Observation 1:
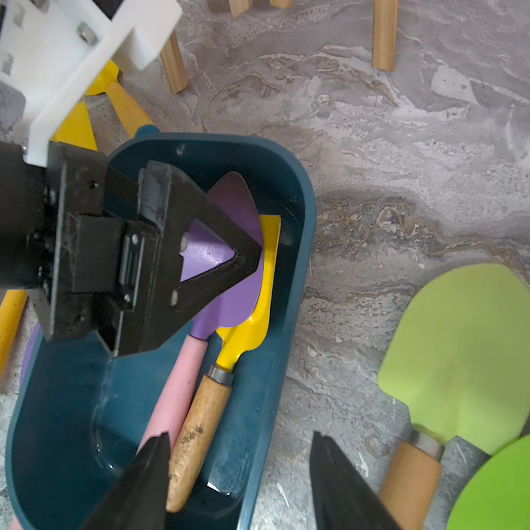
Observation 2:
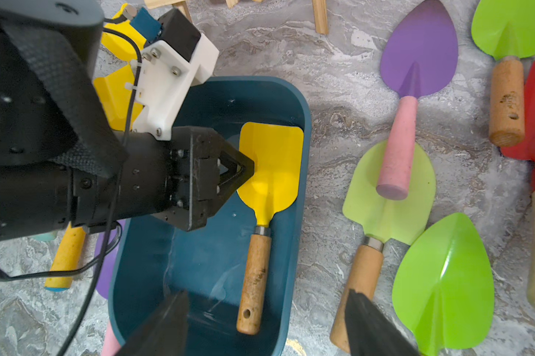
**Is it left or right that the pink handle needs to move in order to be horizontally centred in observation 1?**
Right.

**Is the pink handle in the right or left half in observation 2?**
Right.

